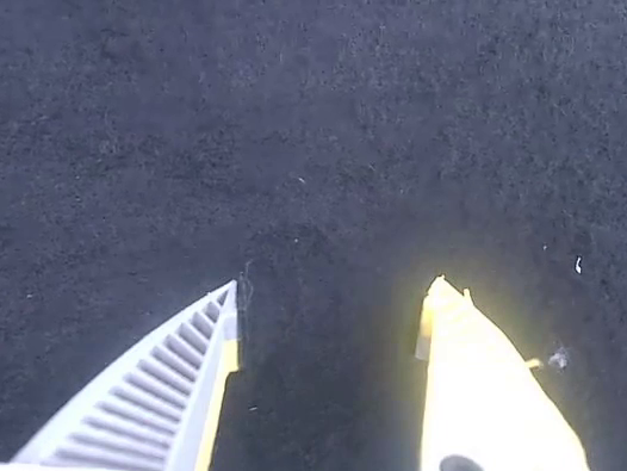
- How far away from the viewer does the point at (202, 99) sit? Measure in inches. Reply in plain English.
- From where the picture was taken, the point at (202, 99) is about 6.0in away.
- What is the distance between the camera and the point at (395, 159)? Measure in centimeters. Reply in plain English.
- In camera coordinates, the point at (395, 159) has a depth of 17.6cm.
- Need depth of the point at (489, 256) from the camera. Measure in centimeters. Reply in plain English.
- The point at (489, 256) is at a depth of 19.2cm.
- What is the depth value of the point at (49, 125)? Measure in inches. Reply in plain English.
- The z-distance from the camera to the point at (49, 125) is 5.5in.
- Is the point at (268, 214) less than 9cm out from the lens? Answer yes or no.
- no
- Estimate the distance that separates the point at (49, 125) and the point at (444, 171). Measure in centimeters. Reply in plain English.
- Measured in 3D, the distance from the point at (49, 125) to the point at (444, 171) is 12.1cm.
